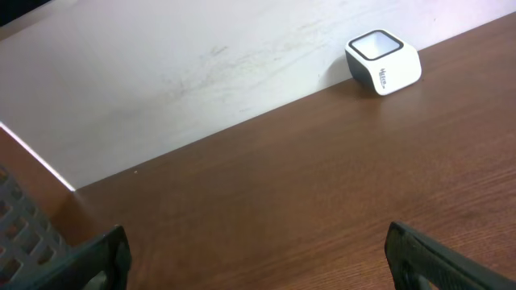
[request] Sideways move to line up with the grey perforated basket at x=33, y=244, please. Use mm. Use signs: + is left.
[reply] 262
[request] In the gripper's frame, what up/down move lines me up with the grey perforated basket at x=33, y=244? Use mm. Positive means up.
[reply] -164
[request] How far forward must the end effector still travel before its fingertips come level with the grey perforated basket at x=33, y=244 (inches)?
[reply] 5.8
